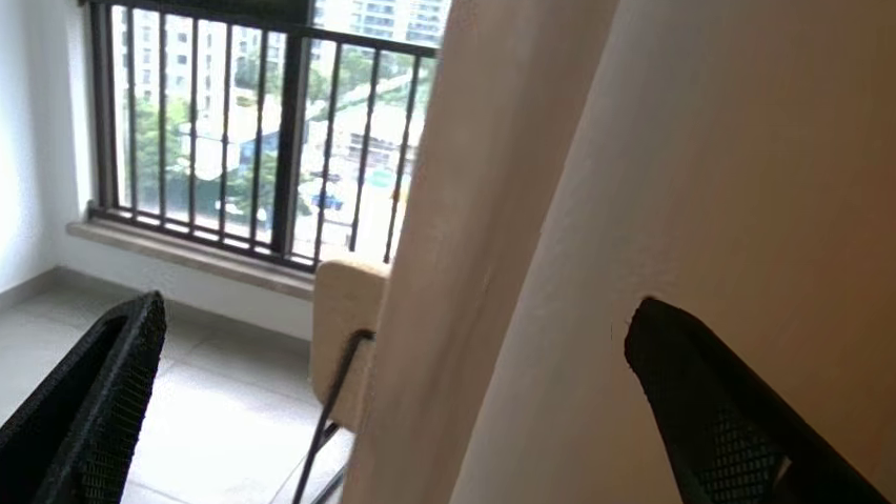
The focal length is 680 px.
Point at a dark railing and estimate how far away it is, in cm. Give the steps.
Pixel: (280, 187)
Endpoints: (220, 248), (260, 18)
Size in pixels = sqrt((260 - 220)^2 + (248 - 18)^2) = 233 px
True size ≈ 81.9 cm
Distance = focal length * true size / size in pixels = 680 * 81.9 / 233 = 239.0 cm
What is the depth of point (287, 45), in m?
2.18
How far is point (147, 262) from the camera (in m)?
2.60
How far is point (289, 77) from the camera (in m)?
2.22
